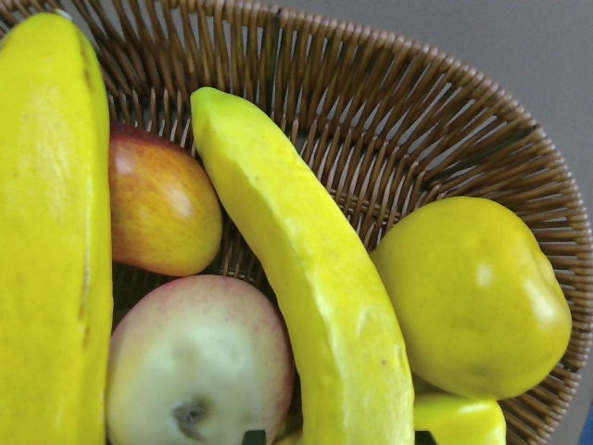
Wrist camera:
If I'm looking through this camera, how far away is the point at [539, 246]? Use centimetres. About 18.2 centimetres from the camera.
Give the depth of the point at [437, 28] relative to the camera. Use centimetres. About 20.0 centimetres.
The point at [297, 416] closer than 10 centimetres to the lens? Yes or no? No
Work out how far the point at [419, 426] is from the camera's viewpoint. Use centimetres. 15.7 centimetres or so.
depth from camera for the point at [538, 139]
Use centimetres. Maybe 16.4 centimetres.
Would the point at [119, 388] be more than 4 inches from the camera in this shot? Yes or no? Yes
